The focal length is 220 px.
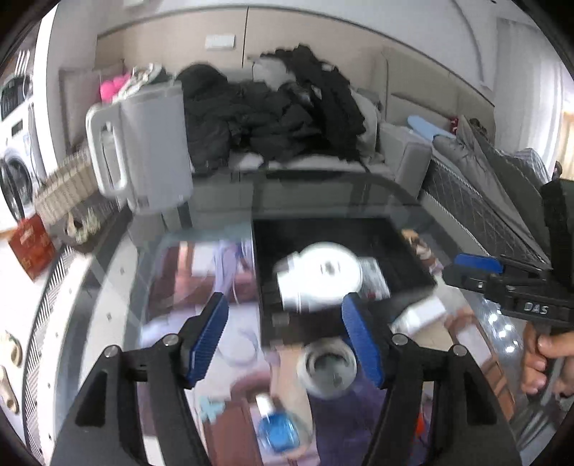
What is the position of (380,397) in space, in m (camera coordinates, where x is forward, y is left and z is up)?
(0.158, -0.093, -0.155)

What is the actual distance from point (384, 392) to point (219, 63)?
153.0 cm

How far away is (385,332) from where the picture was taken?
7.4cm

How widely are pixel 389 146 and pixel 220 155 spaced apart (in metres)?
0.755

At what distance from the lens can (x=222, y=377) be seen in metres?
0.168

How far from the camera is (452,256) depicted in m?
0.333

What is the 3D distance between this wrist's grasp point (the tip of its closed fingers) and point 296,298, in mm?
43

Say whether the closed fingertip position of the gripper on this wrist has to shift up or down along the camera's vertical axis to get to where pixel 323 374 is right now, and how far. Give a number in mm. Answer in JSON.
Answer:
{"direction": "down", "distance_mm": 86}

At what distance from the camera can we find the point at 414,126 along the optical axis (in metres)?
1.137

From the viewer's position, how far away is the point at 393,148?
33.92 inches

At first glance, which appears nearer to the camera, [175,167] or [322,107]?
[175,167]

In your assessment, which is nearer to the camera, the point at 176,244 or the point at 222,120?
the point at 176,244

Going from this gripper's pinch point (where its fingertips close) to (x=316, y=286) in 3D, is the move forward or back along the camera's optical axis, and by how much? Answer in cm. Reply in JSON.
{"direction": "forward", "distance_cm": 3.6}

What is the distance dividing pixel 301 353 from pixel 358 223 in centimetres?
16.7

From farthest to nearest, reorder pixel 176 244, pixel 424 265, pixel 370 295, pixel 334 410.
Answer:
1. pixel 176 244
2. pixel 370 295
3. pixel 424 265
4. pixel 334 410

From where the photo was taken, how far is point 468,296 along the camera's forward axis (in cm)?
25.7

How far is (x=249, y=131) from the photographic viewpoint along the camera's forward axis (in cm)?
80.7

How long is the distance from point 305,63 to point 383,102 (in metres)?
0.695

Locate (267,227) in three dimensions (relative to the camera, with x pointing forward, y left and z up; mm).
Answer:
(240, 19, 12)

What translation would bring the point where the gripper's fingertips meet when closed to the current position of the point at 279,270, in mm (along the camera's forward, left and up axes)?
(63, 5, 6)

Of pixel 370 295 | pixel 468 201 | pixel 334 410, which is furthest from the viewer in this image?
pixel 468 201

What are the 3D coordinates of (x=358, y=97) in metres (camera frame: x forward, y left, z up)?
(0.851, -0.347, 0.671)

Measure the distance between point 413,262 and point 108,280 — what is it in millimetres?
394

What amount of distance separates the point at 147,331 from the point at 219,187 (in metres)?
0.335

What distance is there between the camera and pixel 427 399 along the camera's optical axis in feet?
0.483

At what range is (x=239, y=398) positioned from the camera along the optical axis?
155 mm

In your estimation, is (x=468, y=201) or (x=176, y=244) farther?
(x=468, y=201)
